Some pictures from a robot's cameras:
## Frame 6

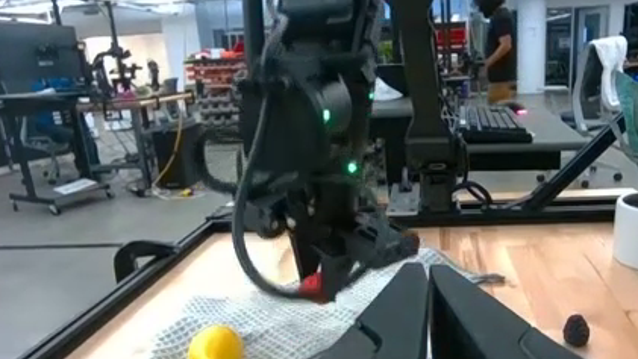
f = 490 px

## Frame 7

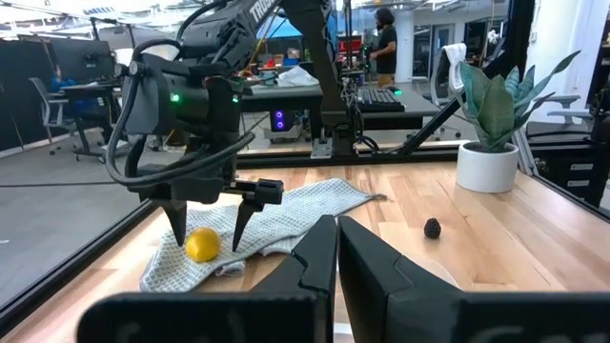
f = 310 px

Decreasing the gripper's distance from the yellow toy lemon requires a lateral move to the left.
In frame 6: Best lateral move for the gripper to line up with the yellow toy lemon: left.
